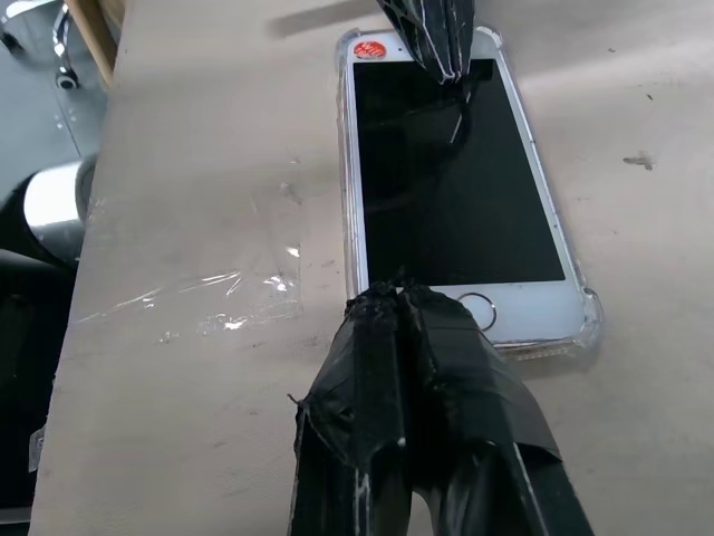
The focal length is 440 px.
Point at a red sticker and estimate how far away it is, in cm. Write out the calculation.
Pixel: (368, 50)
Edge pixels: (354, 49), (386, 49)
Apparent size = 386 - 354 = 32 px
Physical size ≈ 1.2 cm
Distance = focal length × physical size / apparent size = 440 × 1.2 / 32 = 16.5 cm
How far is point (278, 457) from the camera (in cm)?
10.1
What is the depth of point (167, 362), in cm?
11.5
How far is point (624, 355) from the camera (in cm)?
10.3
